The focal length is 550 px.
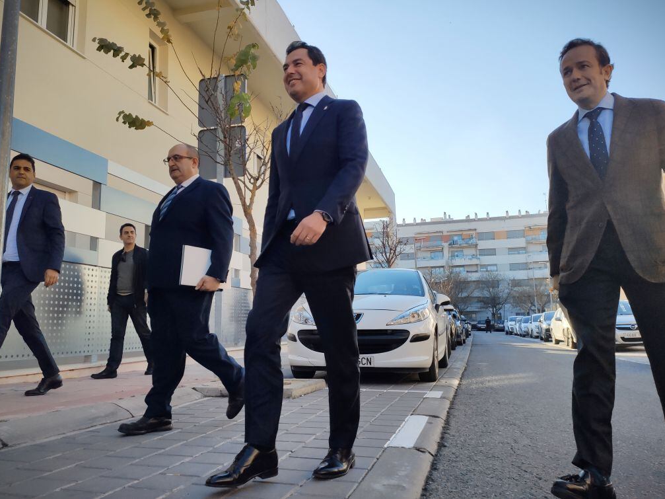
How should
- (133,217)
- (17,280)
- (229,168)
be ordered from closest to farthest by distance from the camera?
(17,280) → (229,168) → (133,217)

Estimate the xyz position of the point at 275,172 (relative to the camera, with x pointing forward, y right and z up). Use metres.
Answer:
(2.90, -0.30, 0.41)

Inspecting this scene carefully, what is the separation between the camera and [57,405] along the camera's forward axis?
430cm

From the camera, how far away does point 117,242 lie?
870 cm

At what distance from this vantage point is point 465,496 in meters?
2.46

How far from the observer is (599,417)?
7.61 feet

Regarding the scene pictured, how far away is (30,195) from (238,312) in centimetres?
712

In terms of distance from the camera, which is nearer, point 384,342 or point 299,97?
point 299,97

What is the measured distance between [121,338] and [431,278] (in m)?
49.7

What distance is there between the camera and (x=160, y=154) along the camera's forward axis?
33.4 ft

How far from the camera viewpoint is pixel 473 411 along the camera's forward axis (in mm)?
5029

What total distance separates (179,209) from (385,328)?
372cm

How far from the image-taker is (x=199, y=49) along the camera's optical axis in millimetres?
11909

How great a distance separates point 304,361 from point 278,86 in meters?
9.15

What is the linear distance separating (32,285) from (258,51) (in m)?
8.65

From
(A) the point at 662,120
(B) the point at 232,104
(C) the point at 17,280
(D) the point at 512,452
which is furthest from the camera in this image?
(B) the point at 232,104

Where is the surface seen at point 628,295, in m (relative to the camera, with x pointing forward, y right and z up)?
(2.48, 1.34, -0.21)

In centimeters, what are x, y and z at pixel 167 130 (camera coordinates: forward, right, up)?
(1047, -316, 228)

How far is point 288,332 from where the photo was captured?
7.48m

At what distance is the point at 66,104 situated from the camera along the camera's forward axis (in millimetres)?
7823

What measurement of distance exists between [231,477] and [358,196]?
84.3 ft

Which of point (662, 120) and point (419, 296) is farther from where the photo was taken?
point (419, 296)

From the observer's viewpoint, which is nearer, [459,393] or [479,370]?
[459,393]
